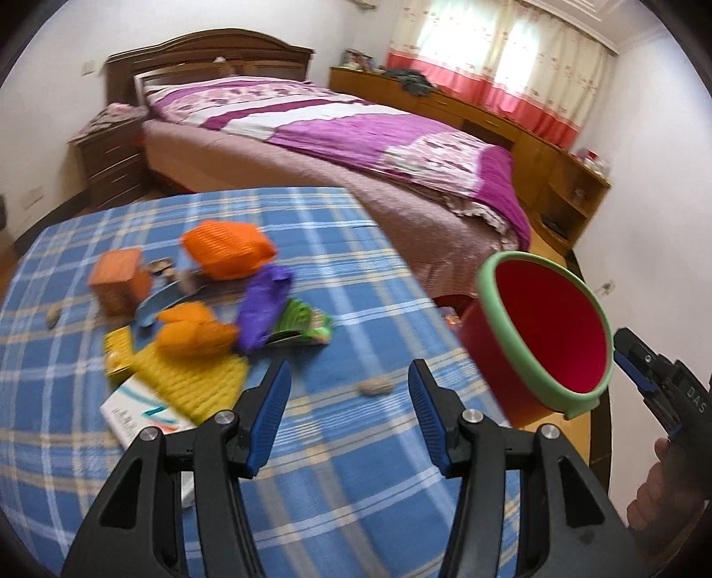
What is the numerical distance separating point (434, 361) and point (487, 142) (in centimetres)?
302.2

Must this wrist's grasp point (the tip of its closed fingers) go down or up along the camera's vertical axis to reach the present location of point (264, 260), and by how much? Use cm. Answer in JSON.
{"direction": "up", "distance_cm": 6.7}

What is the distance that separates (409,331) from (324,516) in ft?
0.58

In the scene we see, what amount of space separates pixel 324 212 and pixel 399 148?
533 mm

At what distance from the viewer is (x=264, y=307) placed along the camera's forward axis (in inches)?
7.97

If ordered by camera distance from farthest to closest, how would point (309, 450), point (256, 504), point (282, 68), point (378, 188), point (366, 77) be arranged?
point (366, 77)
point (282, 68)
point (378, 188)
point (309, 450)
point (256, 504)

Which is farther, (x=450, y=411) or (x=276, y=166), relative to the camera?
(x=276, y=166)

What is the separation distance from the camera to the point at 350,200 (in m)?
0.42

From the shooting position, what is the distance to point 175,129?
37.50 inches

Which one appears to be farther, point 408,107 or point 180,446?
point 408,107

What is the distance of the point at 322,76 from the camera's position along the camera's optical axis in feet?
8.26

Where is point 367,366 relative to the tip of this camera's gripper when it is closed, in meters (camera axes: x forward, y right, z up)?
(0.089, 0.013, -0.024)

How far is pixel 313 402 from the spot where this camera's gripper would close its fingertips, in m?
0.08

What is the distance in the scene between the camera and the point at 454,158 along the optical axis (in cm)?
98.0

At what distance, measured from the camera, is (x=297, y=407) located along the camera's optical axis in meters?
0.18

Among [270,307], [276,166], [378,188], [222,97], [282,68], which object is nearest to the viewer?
[270,307]

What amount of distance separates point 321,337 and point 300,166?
0.71 metres

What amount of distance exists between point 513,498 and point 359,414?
0.15 m

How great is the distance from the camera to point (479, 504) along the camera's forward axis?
0.140ft

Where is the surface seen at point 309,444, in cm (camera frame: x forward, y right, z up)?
(16.5, -3.0, -10.3)

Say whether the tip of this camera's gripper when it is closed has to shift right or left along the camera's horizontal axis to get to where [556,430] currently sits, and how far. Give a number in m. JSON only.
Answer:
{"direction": "right", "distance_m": 0.063}

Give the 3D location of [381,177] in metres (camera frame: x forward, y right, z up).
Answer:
(0.740, 0.082, 0.338)

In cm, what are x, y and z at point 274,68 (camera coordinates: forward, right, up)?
(180.7, -72.0, 208.3)

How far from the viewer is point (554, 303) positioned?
0.37 m

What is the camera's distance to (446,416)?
7.7cm

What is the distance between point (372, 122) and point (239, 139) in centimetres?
70.1

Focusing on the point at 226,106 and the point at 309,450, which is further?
the point at 226,106
